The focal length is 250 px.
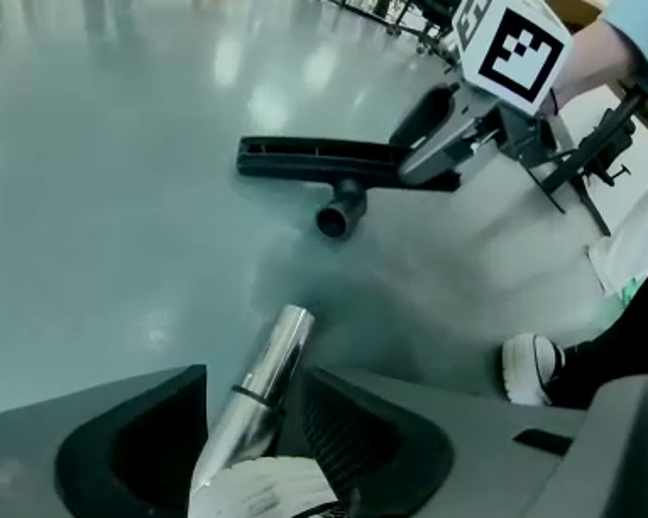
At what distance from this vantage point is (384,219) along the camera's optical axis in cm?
33.4

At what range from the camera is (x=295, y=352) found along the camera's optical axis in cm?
16.9

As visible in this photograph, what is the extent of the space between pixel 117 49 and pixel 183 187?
41.1 centimetres

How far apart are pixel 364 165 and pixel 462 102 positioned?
0.368 feet

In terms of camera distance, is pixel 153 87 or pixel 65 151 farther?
pixel 153 87

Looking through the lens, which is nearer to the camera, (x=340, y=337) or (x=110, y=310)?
(x=110, y=310)

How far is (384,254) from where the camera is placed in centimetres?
30.3

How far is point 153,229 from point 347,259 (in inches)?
7.55

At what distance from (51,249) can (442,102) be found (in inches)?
15.88

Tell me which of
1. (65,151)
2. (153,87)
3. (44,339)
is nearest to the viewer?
(44,339)

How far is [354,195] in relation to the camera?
10.29 inches

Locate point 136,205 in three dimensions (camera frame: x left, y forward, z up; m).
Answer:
(0.167, 0.187, 0.048)

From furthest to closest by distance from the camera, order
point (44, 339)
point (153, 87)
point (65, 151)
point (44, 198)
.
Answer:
point (153, 87) > point (65, 151) > point (44, 198) > point (44, 339)

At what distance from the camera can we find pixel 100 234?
0.523 ft

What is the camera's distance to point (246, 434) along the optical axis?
12.9 cm

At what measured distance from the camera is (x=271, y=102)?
1.208 feet

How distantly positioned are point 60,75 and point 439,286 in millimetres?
641

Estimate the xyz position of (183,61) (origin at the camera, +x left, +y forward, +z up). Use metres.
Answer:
(0.235, 0.343, 0.365)

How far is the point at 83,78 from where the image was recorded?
8.81 inches

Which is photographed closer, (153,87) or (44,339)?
(44,339)

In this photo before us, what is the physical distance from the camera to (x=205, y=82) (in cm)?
33.2

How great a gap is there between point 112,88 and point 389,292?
46.0cm

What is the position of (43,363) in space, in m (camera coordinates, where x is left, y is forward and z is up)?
(0.180, 0.100, -0.077)
